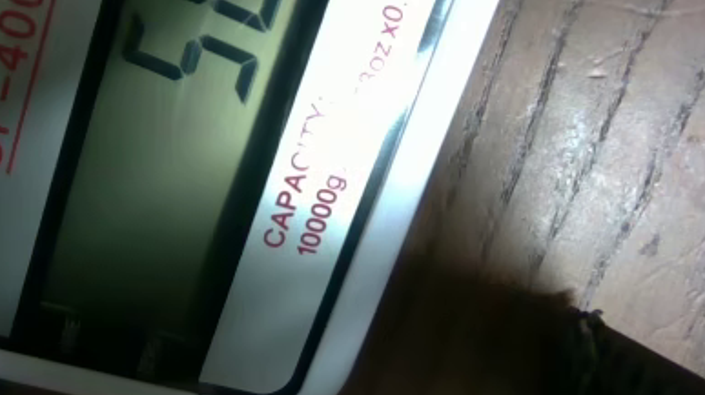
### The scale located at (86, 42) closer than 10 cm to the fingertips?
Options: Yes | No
Yes

